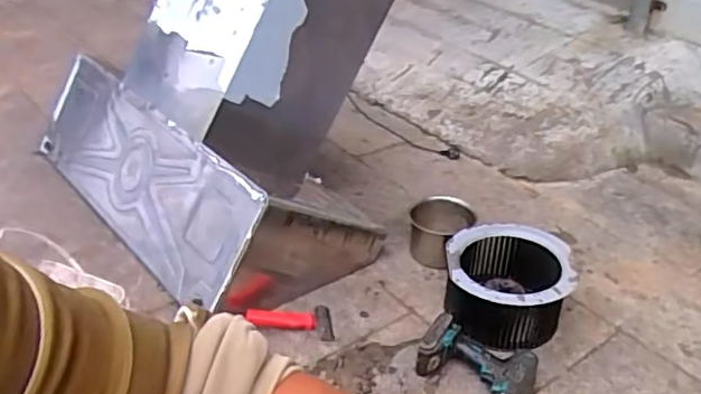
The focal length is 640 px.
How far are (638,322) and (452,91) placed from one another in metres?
1.103

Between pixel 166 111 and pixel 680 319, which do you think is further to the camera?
pixel 166 111

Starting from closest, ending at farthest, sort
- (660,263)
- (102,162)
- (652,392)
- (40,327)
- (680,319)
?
(40,327) < (652,392) < (680,319) < (660,263) < (102,162)

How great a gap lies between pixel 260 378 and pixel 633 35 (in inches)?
89.66

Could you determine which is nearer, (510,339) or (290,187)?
(510,339)

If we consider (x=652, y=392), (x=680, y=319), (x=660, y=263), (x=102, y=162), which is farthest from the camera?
(x=102, y=162)

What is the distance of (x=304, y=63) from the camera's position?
1396 millimetres

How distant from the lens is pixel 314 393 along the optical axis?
1.089 ft

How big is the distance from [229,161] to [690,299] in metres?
1.014

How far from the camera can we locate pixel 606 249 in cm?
149.2

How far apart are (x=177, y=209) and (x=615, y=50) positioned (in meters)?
1.518

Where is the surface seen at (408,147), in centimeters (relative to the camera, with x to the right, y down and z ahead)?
(17.5, -14.5, 189.2)

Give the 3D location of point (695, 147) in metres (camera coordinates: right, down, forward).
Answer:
(1.027, -0.150, 1.804)

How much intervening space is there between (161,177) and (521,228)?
76.2cm

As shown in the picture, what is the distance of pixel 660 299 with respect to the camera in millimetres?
1327

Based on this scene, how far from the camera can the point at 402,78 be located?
2.252m

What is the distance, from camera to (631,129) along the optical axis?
188.6 cm

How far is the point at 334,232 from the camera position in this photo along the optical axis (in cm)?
138.3

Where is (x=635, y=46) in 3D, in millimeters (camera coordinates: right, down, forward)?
(993, -525, 2155)

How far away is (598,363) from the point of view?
3.803ft

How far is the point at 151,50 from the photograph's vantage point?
157.9 cm

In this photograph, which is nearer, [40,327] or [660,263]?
[40,327]

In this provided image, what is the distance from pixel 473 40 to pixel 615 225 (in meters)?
0.998
